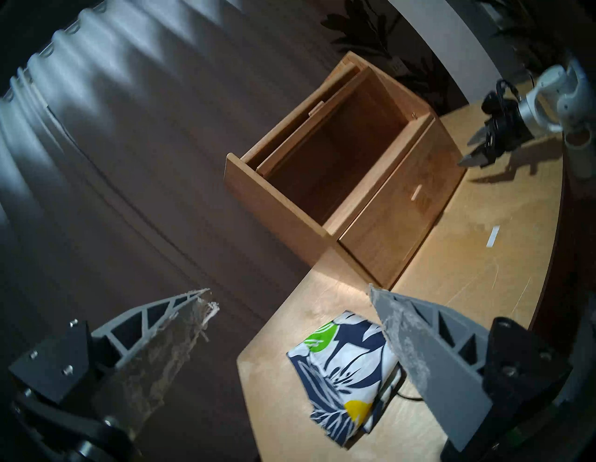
What's the depth of the spot at pixel (427, 95) in this frame?
Somewhere near 53 inches.
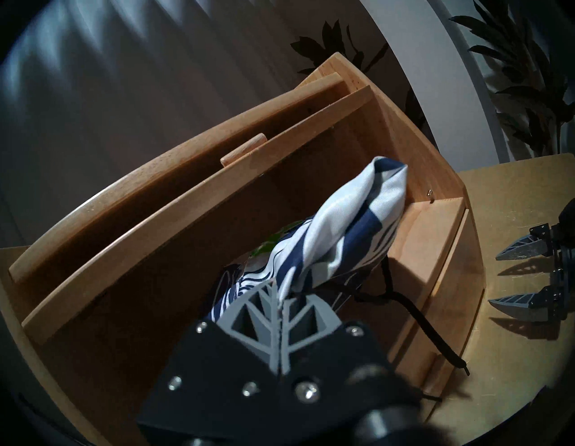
What's the depth of the pants at pixel (341, 224) in this frame?
Somewhere near 4 inches.
